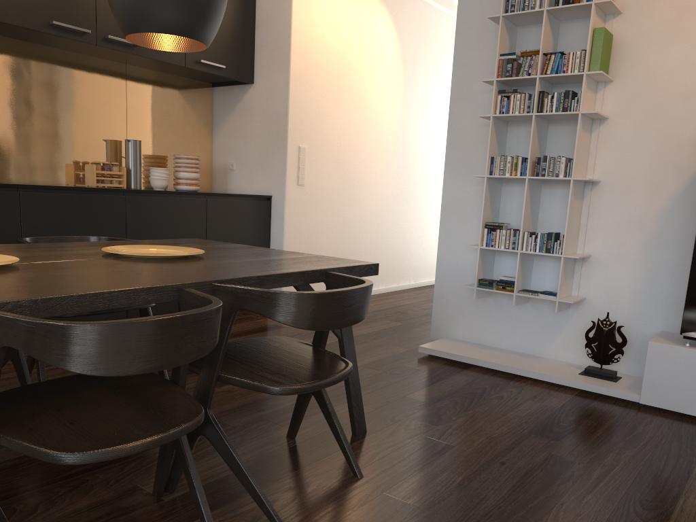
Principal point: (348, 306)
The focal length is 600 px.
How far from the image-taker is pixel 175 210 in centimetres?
399

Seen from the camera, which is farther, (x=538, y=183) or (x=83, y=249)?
(x=538, y=183)

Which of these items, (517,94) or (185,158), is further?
(185,158)

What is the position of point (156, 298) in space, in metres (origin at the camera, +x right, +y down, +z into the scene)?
(-0.49, -0.02, 1.53)

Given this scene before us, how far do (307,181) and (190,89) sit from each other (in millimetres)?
1180

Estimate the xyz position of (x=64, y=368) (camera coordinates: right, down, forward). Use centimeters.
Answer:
(-54, 12, 113)

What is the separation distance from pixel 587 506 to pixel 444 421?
758 millimetres

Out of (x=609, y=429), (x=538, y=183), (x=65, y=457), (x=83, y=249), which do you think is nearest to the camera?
(x=65, y=457)

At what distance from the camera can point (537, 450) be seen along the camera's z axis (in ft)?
7.63

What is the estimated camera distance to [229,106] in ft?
15.9

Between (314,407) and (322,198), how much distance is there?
2.65m

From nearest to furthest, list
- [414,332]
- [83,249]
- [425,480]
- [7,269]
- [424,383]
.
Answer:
[7,269] → [425,480] → [83,249] → [424,383] → [414,332]

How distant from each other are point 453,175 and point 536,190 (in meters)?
0.58

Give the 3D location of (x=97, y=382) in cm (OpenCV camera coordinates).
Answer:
(-66, 20, 159)

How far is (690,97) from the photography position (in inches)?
115

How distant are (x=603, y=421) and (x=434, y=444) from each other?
0.88m

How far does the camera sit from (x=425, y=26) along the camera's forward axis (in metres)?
5.76

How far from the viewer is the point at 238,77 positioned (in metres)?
4.53

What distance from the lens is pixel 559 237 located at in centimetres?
327

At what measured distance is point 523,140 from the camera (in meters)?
3.44

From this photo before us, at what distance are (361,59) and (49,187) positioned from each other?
2873 mm

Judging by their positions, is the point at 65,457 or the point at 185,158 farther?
the point at 185,158

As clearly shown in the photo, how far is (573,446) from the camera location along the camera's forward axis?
2.38 m
